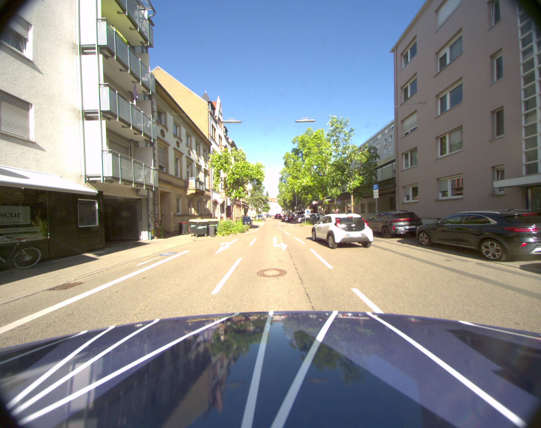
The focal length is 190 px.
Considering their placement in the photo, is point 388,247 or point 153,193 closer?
point 388,247

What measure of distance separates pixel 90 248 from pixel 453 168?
65.1 feet

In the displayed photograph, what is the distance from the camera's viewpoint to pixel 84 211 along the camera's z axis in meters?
8.46

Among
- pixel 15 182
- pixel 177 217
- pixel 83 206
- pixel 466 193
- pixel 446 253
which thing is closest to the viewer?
pixel 15 182

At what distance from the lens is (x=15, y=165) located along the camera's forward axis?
609 centimetres

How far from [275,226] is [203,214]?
8.95 m

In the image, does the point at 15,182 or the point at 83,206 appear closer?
the point at 15,182

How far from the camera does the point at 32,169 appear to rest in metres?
6.53

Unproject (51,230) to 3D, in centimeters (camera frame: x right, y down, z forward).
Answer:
(-817, 53, 704)

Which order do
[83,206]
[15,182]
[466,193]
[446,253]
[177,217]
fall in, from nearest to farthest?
[15,182] → [446,253] → [83,206] → [466,193] → [177,217]

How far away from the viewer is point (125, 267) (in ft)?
22.8

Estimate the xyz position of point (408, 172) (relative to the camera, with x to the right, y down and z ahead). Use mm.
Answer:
(11043, -3499, 15368)

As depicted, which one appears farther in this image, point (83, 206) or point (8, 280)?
point (83, 206)

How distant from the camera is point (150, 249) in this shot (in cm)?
1014

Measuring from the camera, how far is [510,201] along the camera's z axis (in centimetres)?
875

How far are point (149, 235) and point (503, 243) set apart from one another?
1614cm

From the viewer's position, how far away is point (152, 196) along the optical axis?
42.3 feet

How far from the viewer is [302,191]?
24.3 m

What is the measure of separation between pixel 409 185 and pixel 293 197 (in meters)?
38.7

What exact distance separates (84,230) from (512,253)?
49.8ft

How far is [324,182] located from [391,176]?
7134 millimetres

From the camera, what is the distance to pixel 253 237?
14468mm

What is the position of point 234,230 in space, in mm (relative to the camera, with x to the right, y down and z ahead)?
(-3198, 1248, 16396)
